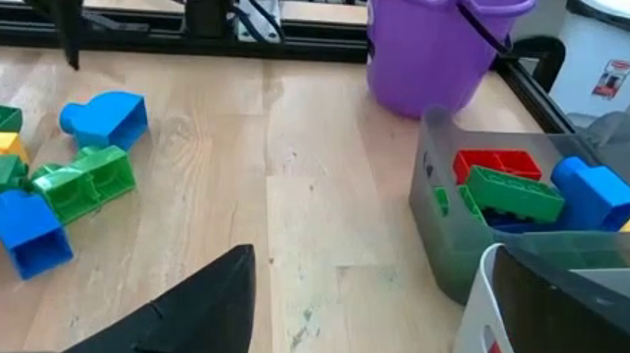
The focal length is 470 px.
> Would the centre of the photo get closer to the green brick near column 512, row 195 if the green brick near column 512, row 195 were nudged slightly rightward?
No.
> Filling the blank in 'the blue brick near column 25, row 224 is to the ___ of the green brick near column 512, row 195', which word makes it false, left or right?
Right.
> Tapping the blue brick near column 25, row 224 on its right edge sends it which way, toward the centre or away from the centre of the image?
Away from the centre.
